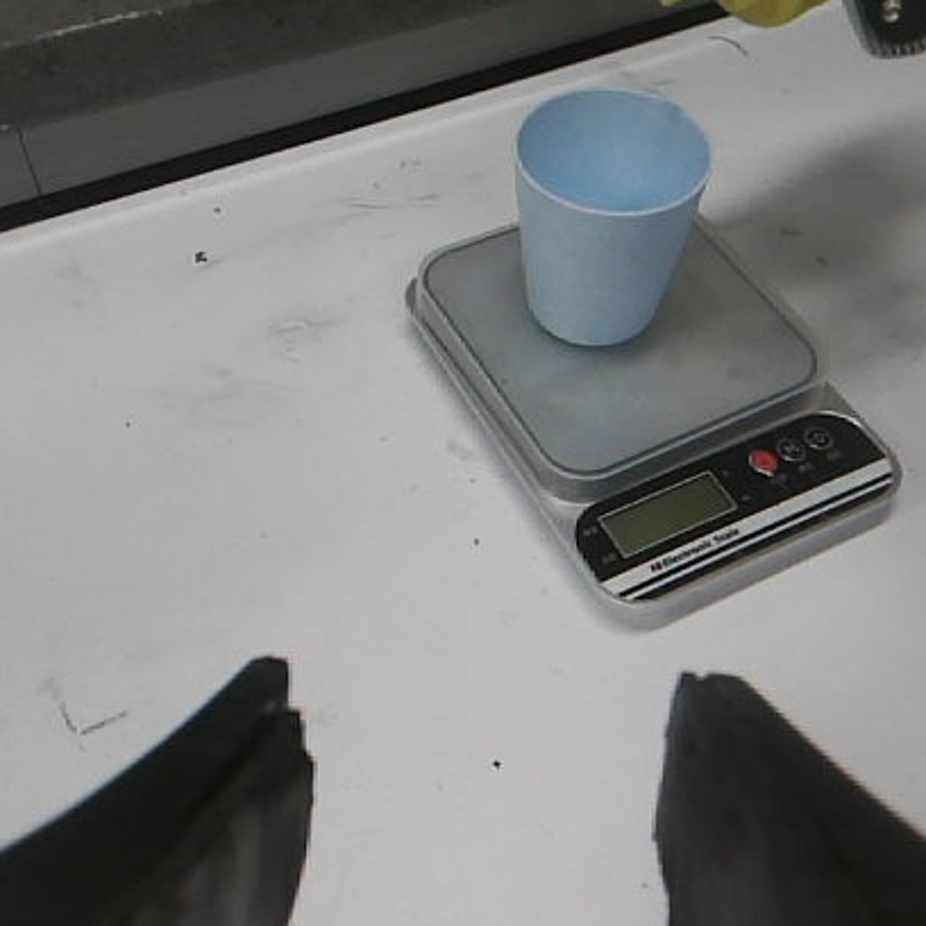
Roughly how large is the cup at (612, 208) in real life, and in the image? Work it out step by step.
True span: about 10.0 cm
Endpoints: (612, 89), (612, 343)
Span in the image = 343 - 89 = 254 px
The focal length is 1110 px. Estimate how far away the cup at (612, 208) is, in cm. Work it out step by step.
Depth = focal length * true span / span in the image = 1110 * 10.0 / 254 = 43.7 cm
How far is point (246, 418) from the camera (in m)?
0.494
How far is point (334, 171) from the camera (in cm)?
59.8
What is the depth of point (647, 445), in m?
0.448
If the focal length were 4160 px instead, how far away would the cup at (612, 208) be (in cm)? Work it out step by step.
Depth = focal length * true span / span in the image = 4160 * 10.0 / 254 = 163.8 cm
